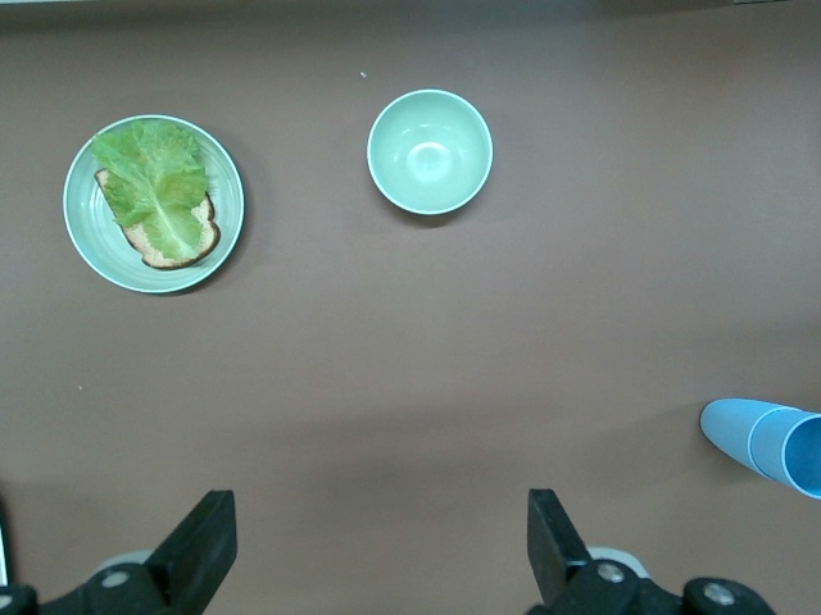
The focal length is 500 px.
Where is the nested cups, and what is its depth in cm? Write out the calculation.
Pixel: (767, 443)
Edge pixels: (757, 472), (772, 403)
Apparent span = √((772 − 757)² + (472 − 403)²) = 71 px
Real span ≈ 7.2 cm
Depth = focal length × real span / apparent span = 500 × 7.2 / 71 = 50.7 cm
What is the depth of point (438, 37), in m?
0.585
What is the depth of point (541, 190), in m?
0.592
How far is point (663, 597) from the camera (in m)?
0.103
